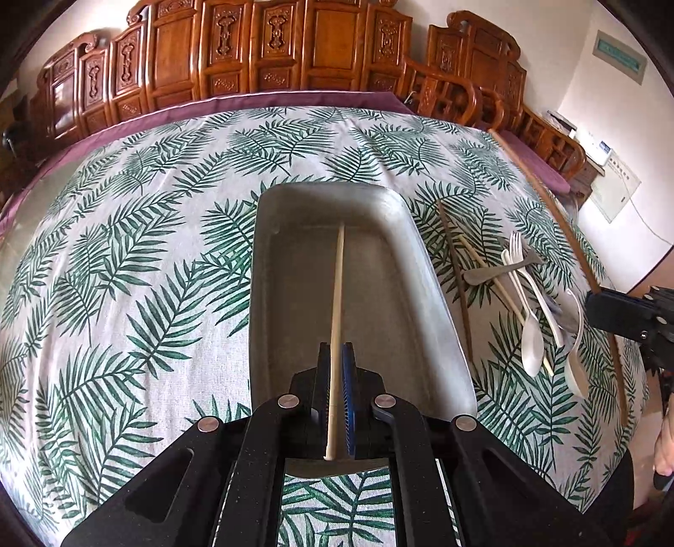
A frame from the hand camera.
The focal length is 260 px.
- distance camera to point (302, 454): 66 millimeters
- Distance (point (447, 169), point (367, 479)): 426 millimeters
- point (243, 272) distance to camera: 214 millimeters
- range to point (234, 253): 224 millimeters
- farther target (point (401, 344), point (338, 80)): Point (338, 80)
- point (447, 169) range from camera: 367 millimeters
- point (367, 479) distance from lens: 138 millimeters
